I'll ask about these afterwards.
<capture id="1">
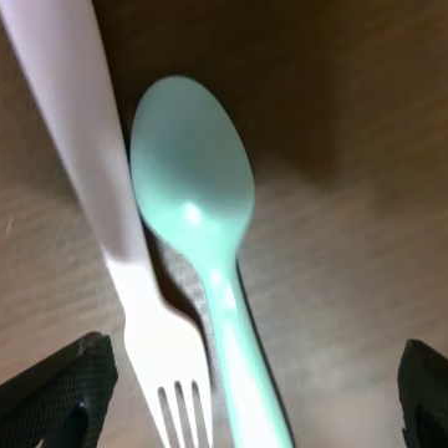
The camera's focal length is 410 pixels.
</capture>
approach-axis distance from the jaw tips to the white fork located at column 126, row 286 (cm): 3.1
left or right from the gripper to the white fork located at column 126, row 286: left
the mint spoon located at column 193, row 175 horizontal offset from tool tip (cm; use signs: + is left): 1.6
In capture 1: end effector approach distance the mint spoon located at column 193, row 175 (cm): 3.4
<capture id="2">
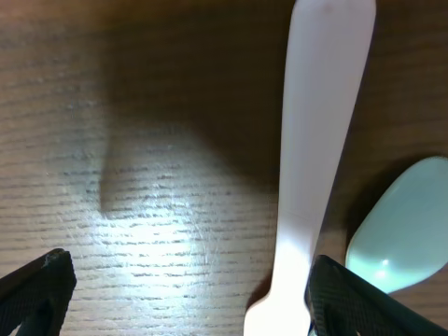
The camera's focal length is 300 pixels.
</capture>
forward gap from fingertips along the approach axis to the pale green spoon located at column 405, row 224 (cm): 1.3
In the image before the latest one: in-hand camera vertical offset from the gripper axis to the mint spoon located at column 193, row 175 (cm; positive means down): -3.7
